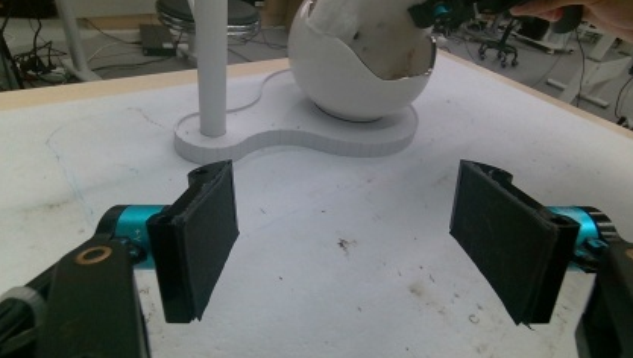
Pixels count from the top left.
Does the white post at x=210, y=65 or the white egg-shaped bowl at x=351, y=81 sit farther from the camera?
white egg-shaped bowl
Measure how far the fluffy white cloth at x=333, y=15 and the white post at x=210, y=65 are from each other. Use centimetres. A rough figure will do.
10
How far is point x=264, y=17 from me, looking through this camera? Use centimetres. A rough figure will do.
265
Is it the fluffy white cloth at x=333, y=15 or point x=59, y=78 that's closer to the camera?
fluffy white cloth at x=333, y=15
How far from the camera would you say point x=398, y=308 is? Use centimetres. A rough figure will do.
18
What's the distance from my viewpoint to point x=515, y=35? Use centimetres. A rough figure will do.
391
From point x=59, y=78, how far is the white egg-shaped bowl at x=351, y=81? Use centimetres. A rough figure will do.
172
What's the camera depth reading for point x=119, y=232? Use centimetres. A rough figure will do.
8
